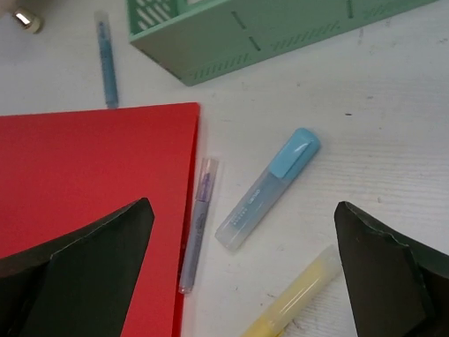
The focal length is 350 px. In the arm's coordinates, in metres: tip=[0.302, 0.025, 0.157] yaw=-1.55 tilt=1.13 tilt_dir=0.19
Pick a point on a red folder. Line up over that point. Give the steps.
Red folder: pixel (55, 171)
Where the gripper would land: (307, 226)
Error right in the image ≈ -0.276 m
Error up in the image ≈ 0.060 m
Image right, in the arm's axes = (cos(yaw), sin(yaw)) = (cos(-1.55), sin(-1.55)) = (0.021, -1.000)
Image up, in the arm's axes = (-sin(yaw), cos(yaw)) = (1.000, 0.021)
Move = error right × image right + error up × image up = -0.276 × (0.021, -1.000) + 0.060 × (1.000, 0.021) = (0.054, 0.277) m
Goal = tip + move = (0.302, 0.025) + (0.054, 0.277) = (0.356, 0.302) m
Length of the move = √(0.054² + 0.277²) = 0.282 m
Lined up before the move (within 0.02 m)? 0.282 ≥ 0.02, so no
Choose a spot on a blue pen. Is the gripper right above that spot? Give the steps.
Blue pen: pixel (288, 164)
Where the gripper would land: (307, 226)
Error right in the image ≈ -0.012 m
Error up in the image ≈ 0.048 m
Image right, in the arm's axes = (cos(yaw), sin(yaw)) = (cos(-1.55), sin(-1.55)) = (0.021, -1.000)
Image up, in the arm's axes = (-sin(yaw), cos(yaw)) = (1.000, 0.021)
Move = error right × image right + error up × image up = -0.012 × (0.021, -1.000) + 0.048 × (1.000, 0.021) = (0.048, 0.013) m
Goal = tip + move = (0.302, 0.025) + (0.048, 0.013) = (0.350, 0.038) m
Length of the move = √(0.048² + 0.013²) = 0.050 m
Lined up (within 0.02 m)? 0.050 ≥ 0.02, so no
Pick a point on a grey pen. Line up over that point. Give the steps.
Grey pen: pixel (209, 165)
Where the gripper would land: (307, 226)
Error right in the image ≈ -0.090 m
Error up in the image ≈ 0.056 m
Image right, in the arm's axes = (cos(yaw), sin(yaw)) = (cos(-1.55), sin(-1.55)) = (0.021, -1.000)
Image up, in the arm's axes = (-sin(yaw), cos(yaw)) = (1.000, 0.021)
Move = error right × image right + error up × image up = -0.090 × (0.021, -1.000) + 0.056 × (1.000, 0.021) = (0.054, 0.091) m
Goal = tip + move = (0.302, 0.025) + (0.054, 0.091) = (0.356, 0.116) m
Length of the move = √(0.054² + 0.091²) = 0.106 m
Lined up before the move (within 0.02 m)? 0.106 ≥ 0.02, so no
